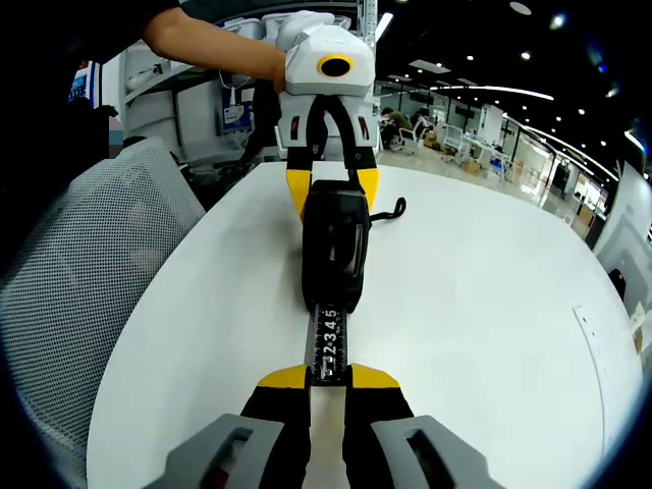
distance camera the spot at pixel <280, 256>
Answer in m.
0.220 m
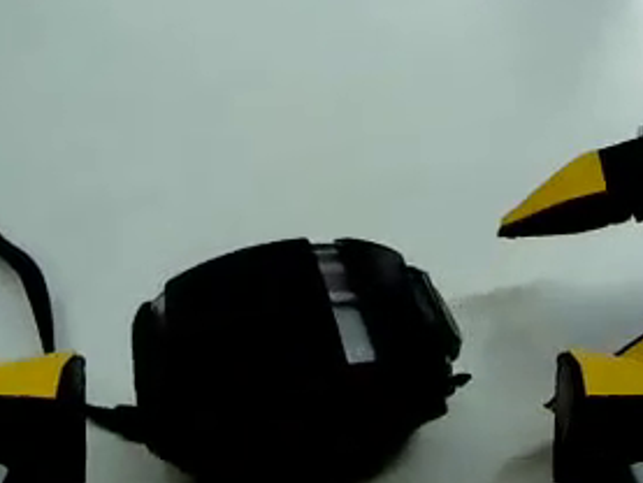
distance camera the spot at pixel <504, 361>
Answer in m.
0.199 m
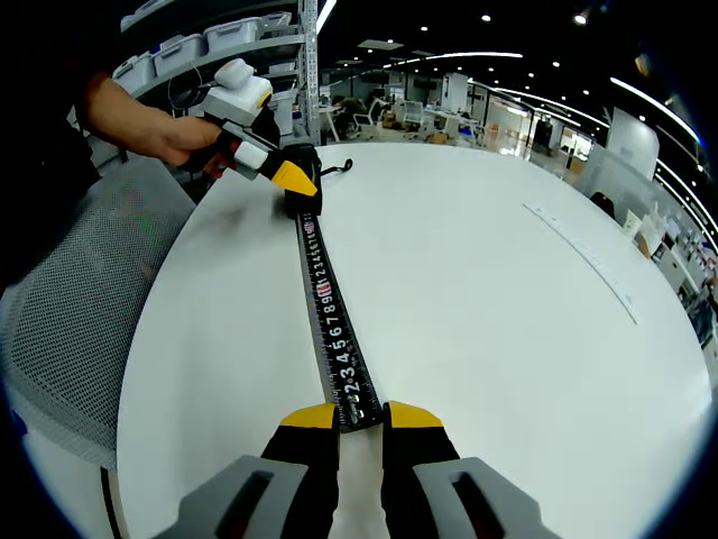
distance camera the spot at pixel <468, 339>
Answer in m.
0.156 m
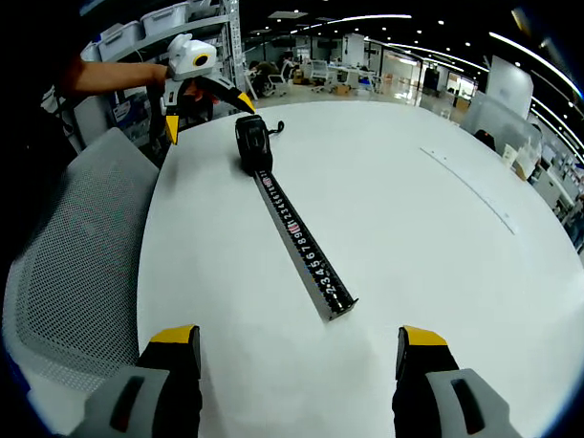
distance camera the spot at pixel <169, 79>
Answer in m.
0.238 m
